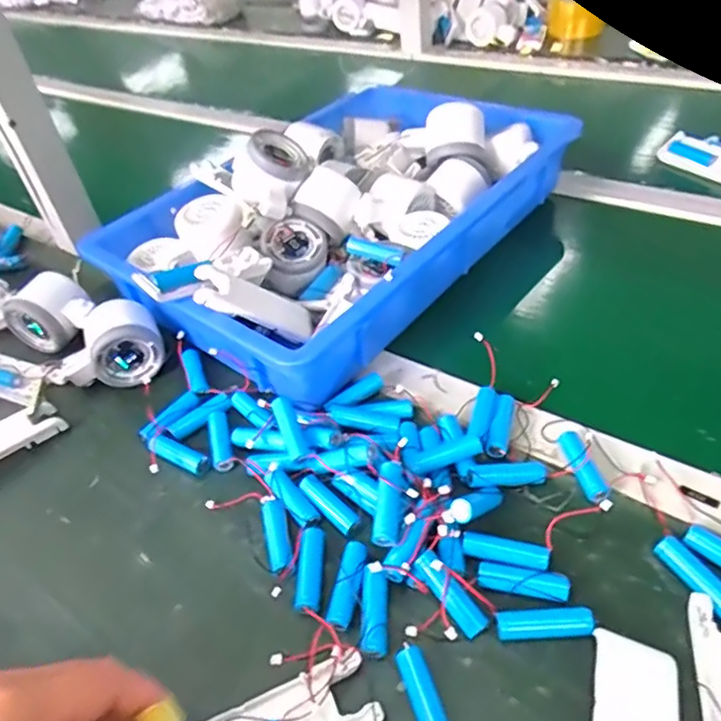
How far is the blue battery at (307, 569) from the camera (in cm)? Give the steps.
Endpoints: (314, 526), (306, 608)
Actual span ~ 5.1 cm
Apparent span = sqrt((314 - 306)**2 + (608 - 526)**2) = 82 px
Focal length ~ 590 px
Distance from the camera = focal length * actual span / apparent span = 590 * 5.1 / 82 = 36.7 cm
